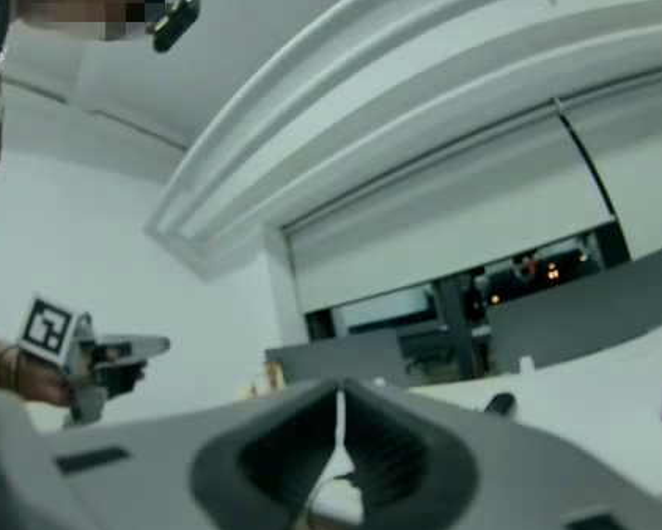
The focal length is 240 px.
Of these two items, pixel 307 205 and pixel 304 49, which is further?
pixel 307 205

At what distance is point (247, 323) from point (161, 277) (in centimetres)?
80.4

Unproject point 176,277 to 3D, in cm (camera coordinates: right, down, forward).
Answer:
(-123.8, 9.8, 171.9)

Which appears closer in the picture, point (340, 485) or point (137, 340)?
point (137, 340)

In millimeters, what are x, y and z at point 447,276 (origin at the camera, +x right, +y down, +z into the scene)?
(547, 51, 1042)

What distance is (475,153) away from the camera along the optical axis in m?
0.97

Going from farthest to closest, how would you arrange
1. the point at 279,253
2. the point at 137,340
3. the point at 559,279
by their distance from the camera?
the point at 279,253 > the point at 559,279 > the point at 137,340

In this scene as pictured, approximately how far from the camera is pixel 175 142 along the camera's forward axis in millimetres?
2159

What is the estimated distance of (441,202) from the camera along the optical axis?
1.06 m

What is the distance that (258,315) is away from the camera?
1479mm

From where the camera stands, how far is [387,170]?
119.8cm

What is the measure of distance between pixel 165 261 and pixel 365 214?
1.58 meters

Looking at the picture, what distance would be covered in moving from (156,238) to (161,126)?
140.7cm

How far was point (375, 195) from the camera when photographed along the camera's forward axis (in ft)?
4.19

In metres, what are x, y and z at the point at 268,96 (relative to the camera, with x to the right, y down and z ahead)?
(-0.499, -1.316, 1.606)

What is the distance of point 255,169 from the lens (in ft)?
4.75

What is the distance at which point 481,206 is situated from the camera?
37.34 inches

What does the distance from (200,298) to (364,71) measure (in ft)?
6.39

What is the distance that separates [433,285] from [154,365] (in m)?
1.85

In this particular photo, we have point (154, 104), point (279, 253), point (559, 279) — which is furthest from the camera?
point (154, 104)

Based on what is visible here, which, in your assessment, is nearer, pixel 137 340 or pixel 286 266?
pixel 137 340

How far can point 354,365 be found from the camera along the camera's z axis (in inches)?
37.72

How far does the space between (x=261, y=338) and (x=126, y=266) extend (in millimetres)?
1140
